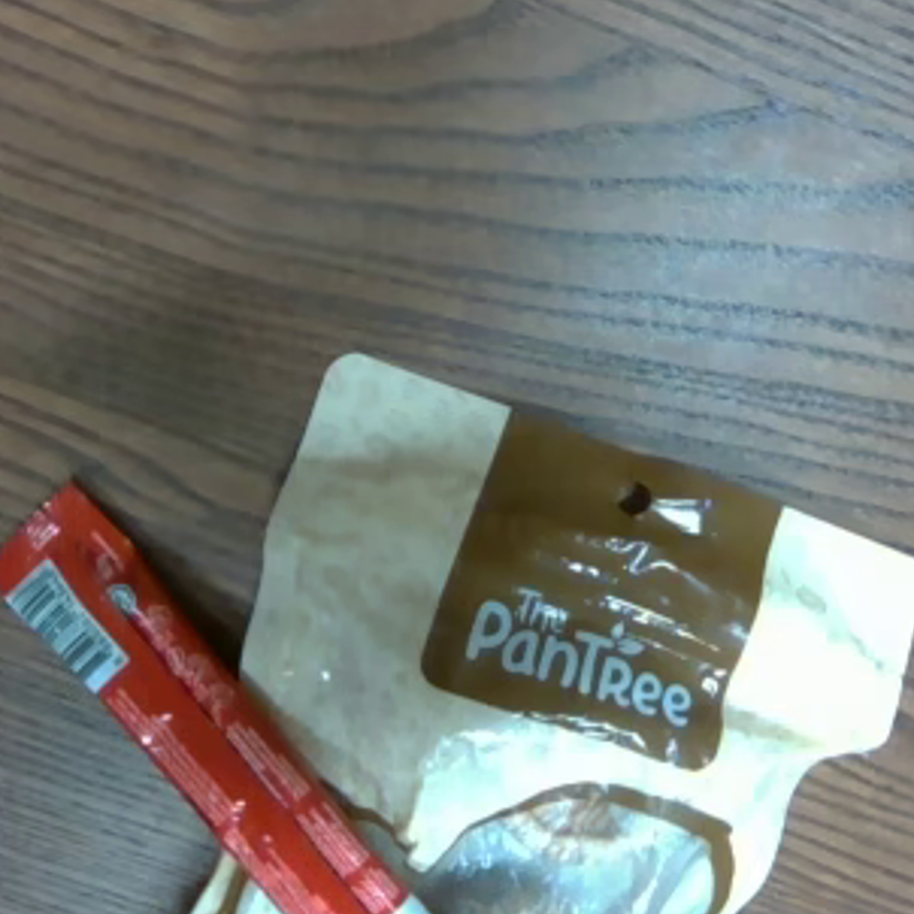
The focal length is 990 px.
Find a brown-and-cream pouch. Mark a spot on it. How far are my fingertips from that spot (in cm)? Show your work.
Where the fingertips would meet: at (480, 778), depth ≈ 9.5 cm
Brown-and-cream pouch: at (570, 643), depth ≈ 22.0 cm
Forward = object depth − fingertip depth = 22.0 − 9.5 = 12.5 cm
Right of the fingertips ≈ 1.9 cm
Down from the fingertips ≈ 1.4 cm
Total distance = √(forward² + right² + down²) = √(12.5² + 1.9² + 1.4²) = 12.7 cm
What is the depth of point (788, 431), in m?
0.237
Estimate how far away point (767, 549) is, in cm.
23.0
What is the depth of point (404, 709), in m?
0.220
